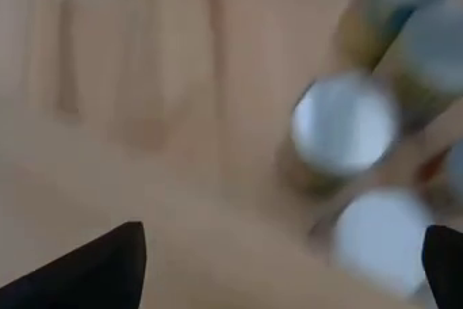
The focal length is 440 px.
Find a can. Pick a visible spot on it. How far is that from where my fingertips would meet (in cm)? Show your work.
Where the fingertips would meet: at (295, 249), depth ≈ 11.0 cm
Can: at (343, 133), depth ≈ 28.1 cm
Ahead = object depth - fingertip depth = 28.1 - 11.0 = 17.1 cm
Right of the fingertips ≈ 4.6 cm
Down from the fingertips ≈ -4.4 cm
Total distance = √(ahead² + right² + down²) = √(17.1² + 4.6² + (-4.4)²) = 18.2 cm
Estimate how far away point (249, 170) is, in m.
0.371
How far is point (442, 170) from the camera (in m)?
0.332
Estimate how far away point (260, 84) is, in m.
0.393
